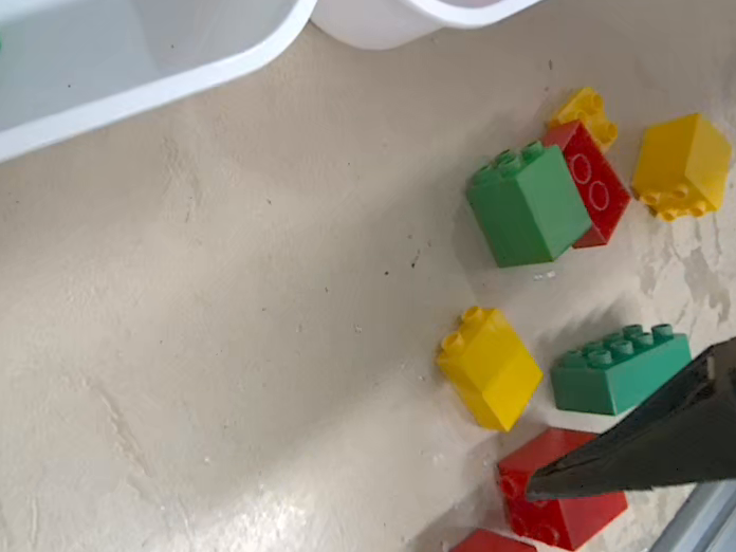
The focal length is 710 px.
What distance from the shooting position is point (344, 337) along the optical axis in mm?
284

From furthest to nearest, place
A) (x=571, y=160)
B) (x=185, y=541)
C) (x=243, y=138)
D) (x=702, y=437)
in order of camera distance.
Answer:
(x=571, y=160), (x=243, y=138), (x=185, y=541), (x=702, y=437)

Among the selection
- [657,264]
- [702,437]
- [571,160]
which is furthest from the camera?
[657,264]

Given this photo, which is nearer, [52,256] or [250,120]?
[52,256]

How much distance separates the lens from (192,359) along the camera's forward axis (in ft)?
0.81

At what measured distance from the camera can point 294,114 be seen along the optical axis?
0.908 ft

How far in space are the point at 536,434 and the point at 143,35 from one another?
23.8cm

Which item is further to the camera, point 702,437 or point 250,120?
point 250,120

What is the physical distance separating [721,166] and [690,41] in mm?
97

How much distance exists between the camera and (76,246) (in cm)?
22.6

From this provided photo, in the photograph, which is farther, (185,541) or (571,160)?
(571,160)

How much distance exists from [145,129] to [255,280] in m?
0.06

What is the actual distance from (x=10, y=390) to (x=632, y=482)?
0.19m

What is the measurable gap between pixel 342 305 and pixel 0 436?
0.422ft

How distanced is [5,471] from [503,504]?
20.8 centimetres

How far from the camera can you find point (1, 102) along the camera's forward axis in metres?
0.21

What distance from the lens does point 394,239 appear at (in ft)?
0.99

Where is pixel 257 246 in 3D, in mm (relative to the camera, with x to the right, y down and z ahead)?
(-43, -11, 264)

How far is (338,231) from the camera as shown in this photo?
0.938ft

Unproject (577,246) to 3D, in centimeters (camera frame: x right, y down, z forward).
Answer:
(10.1, -1.5, 35.5)

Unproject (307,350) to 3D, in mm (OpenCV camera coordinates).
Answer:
(-25, 26, 274)

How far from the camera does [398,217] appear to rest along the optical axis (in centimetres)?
30.3

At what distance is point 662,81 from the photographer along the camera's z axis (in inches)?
16.51
